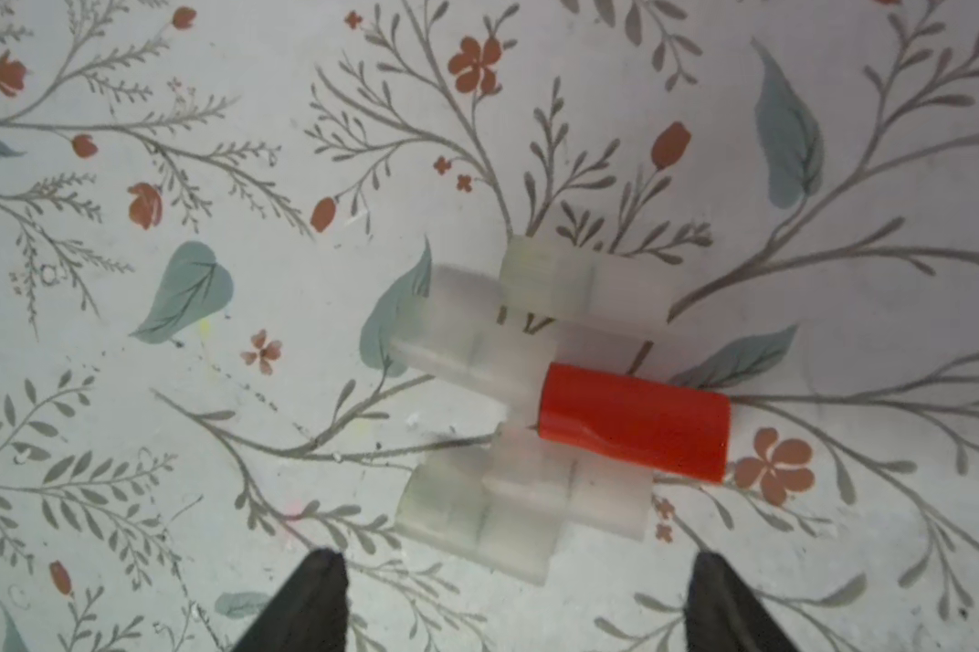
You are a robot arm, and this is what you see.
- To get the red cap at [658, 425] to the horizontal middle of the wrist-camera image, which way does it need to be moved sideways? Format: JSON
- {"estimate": "left"}
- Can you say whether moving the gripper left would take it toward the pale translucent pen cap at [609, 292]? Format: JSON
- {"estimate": false}
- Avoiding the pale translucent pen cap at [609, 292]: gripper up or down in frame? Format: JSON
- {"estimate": "down"}
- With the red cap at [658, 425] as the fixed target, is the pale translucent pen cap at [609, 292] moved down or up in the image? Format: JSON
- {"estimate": "down"}
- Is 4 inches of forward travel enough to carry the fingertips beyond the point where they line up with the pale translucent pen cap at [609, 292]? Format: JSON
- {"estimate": true}
